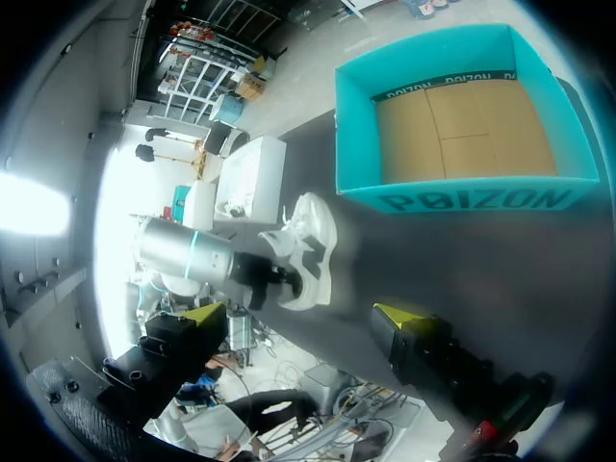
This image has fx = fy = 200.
### Along the viewing direction, how far away is the point at (x=244, y=226)?
[A] 840 mm [B] 1380 mm [C] 512 mm
[A] 840 mm

### Which one is deeper in the image, the shoe near (x=313, y=241) or the point at (x=191, y=204)?
[A] the shoe near (x=313, y=241) [B] the point at (x=191, y=204)
[B] the point at (x=191, y=204)

### Checking: how far is the shoe near (x=313, y=241) from the point at (x=402, y=141)?
[A] 298 mm [B] 614 mm
[A] 298 mm

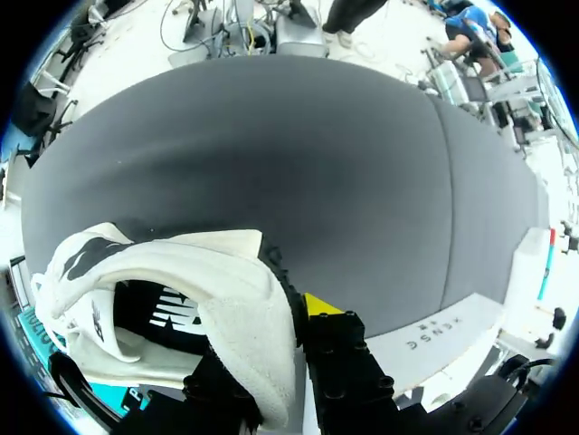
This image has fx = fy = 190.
### Along the viewing direction, how far away is the point at (x=230, y=113)?
[A] 169 mm [B] 96 mm
[A] 169 mm

### Which one is deeper in the image, the point at (x=171, y=268) or the point at (x=328, y=203)?
[A] the point at (x=328, y=203) [B] the point at (x=171, y=268)
[A] the point at (x=328, y=203)

### Checking: how far is the point at (x=328, y=203) from the point at (x=236, y=123)?
[A] 125 mm [B] 87 mm
[A] 125 mm

